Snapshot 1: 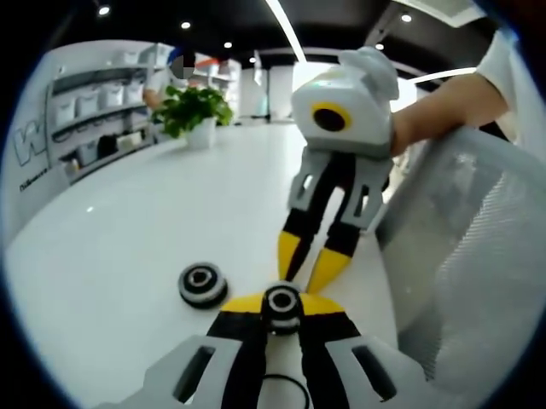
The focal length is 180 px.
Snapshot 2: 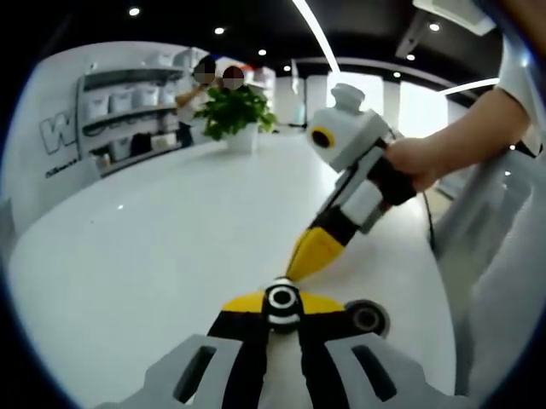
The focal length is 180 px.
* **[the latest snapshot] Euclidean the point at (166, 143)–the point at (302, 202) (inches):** 98
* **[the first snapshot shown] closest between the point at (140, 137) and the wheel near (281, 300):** wheel near (281, 300)
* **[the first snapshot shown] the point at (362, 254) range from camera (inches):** 7
